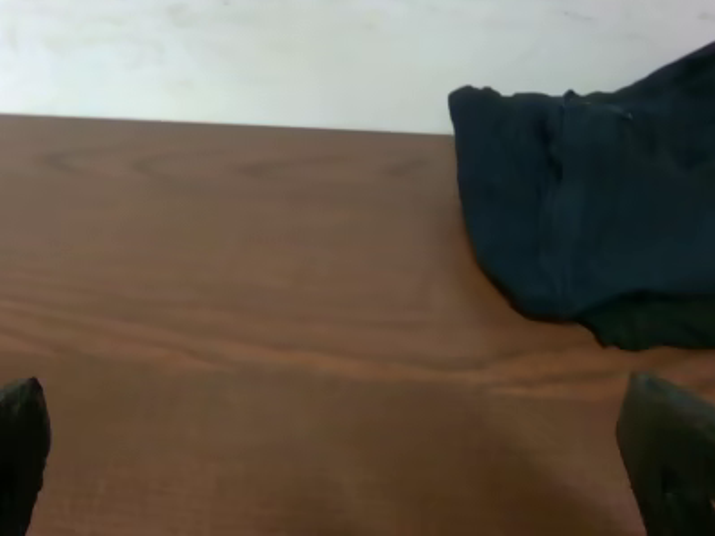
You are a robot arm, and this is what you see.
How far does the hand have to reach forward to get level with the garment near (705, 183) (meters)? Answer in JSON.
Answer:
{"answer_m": 0.302}
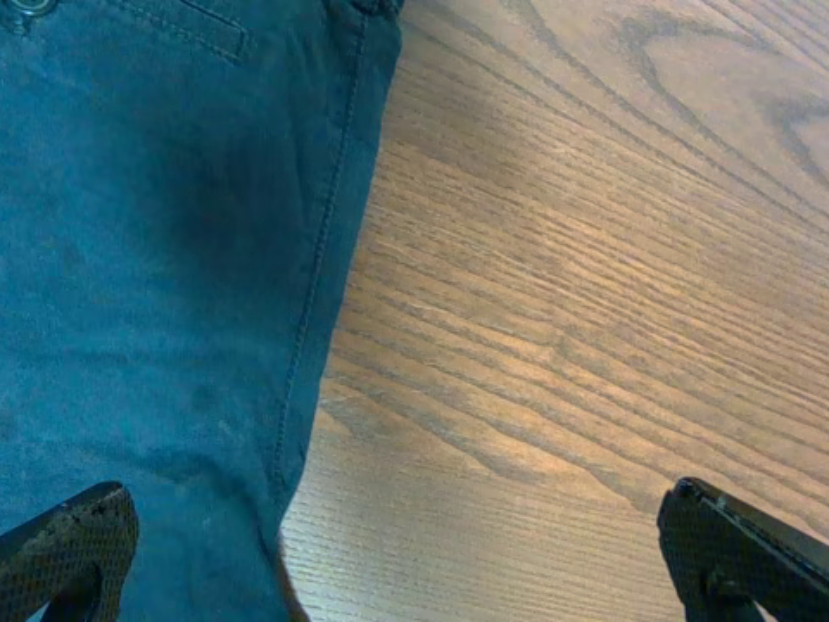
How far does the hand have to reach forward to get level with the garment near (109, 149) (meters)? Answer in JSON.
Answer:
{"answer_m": 0.123}
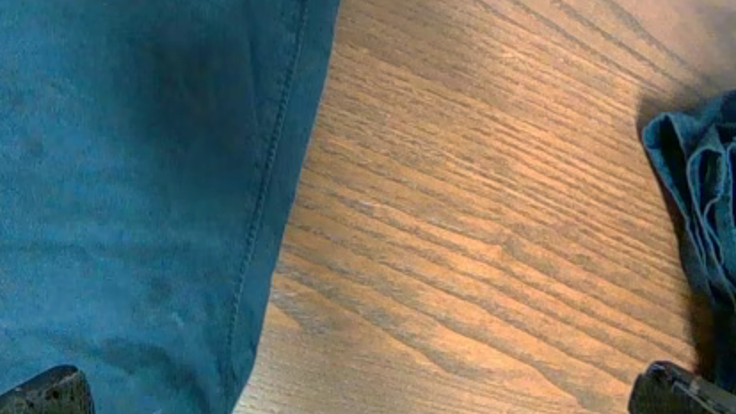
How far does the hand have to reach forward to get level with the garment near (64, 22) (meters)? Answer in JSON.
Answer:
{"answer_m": 0.139}
